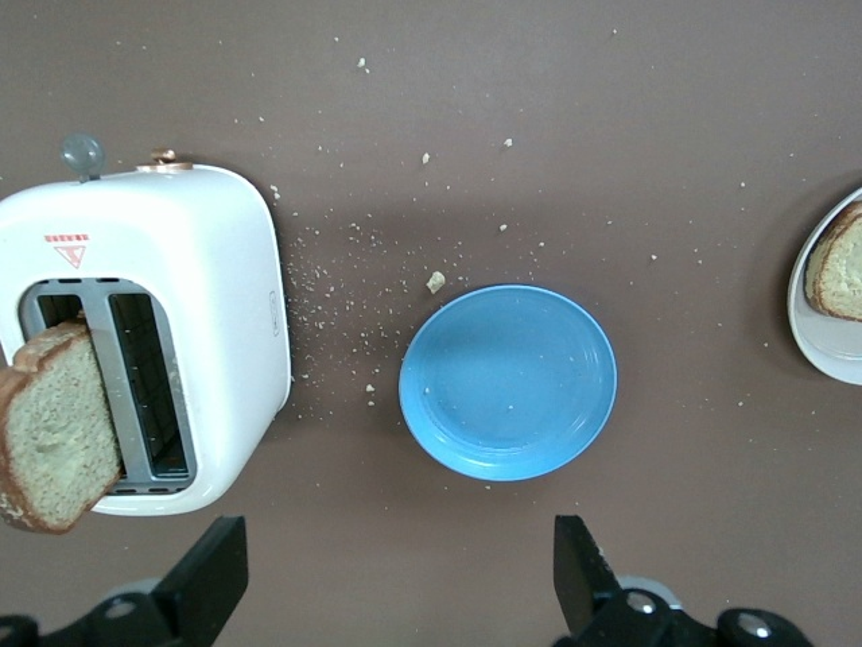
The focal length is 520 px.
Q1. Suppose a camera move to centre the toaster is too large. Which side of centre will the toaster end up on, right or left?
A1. Right

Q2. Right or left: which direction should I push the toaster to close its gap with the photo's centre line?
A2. Right

